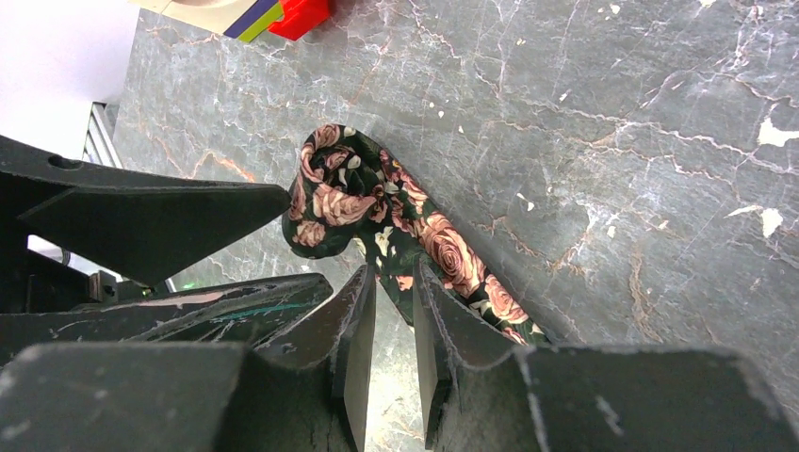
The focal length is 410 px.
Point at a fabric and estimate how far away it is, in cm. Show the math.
Location: (362, 202)
Endpoints: (297, 174), (532, 319)
Size in the image = sqrt((532 - 297)**2 + (319 - 174)**2) = 276 px
Physical size ~ 11.4 cm
Depth = focal length * physical size / size in the image = 410 * 11.4 / 276 = 16.9 cm
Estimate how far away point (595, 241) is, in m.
0.149
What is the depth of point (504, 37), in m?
0.168
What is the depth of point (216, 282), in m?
0.337
